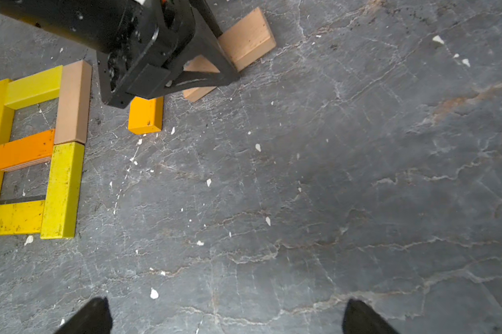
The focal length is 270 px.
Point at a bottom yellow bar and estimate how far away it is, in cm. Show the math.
Location: (61, 203)
Edge pixels: (47, 189), (79, 192)
Span in the image = sqrt((79 - 47)**2 + (192 - 189)**2) = 32 px
Physical span ~ 3.1 cm
Distance from the camera = focal length * physical span / span in the image = 270 * 3.1 / 32 = 26.2 cm
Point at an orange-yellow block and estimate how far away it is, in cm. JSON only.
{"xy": [26, 151], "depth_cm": 29.7}
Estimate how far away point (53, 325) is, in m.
0.25
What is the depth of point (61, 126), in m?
0.29
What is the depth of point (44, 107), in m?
0.33
